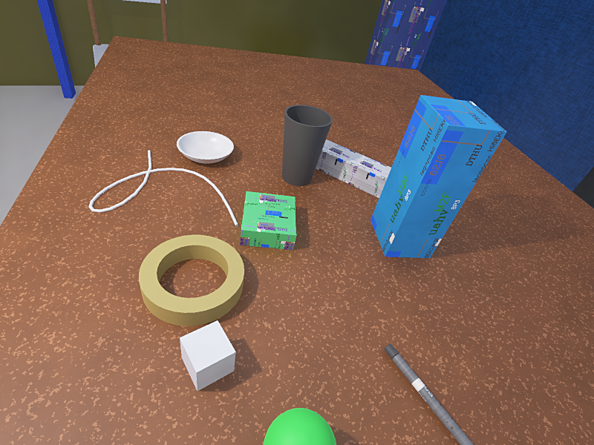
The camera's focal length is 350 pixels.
### More than 30 cm between the camera and the bowl seen at (205, 146)? Answer in JSON.
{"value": true}

### what is distance of the point at (215, 254) to the camera
(in cm) Answer in JSON.
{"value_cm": 41.7}

### Give the depth of the box seen at (433, 174) relative to the camera. (in cm) Answer in JSON.
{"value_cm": 39.7}

### Can you tell me whether the point at (82, 261) or the point at (560, 440) is closer to the camera? Answer in JSON.
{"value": "point at (560, 440)"}

### Distance between the bowl seen at (205, 146) and the box seen at (433, 174) please
(in cm) Answer in JSON.
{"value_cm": 39.6}

### Give me the depth of the point at (282, 177). (in cm) Answer in JSON.
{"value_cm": 59.0}

